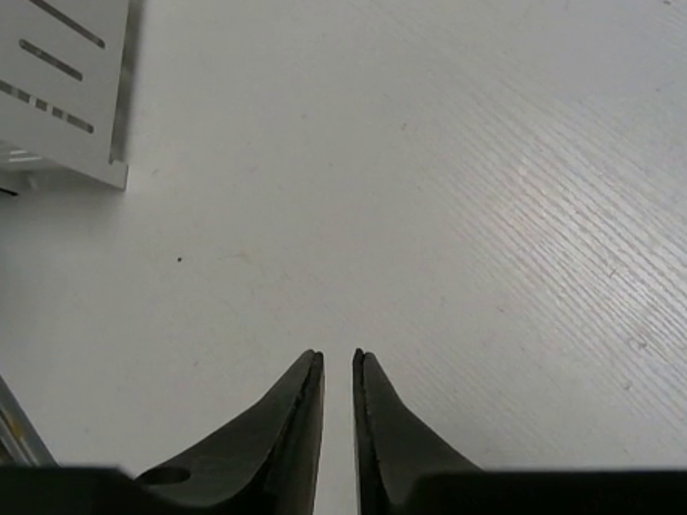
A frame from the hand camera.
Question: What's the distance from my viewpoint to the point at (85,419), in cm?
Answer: Roughly 43.6 cm.

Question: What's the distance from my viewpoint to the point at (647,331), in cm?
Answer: Roughly 30.5 cm.

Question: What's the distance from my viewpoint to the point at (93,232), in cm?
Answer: Roughly 46.3 cm.

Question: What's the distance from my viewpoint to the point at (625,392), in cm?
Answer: Roughly 30.4 cm.

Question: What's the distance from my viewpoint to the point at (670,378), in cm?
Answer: Roughly 29.7 cm.

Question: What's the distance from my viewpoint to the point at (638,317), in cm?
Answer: Roughly 30.9 cm.

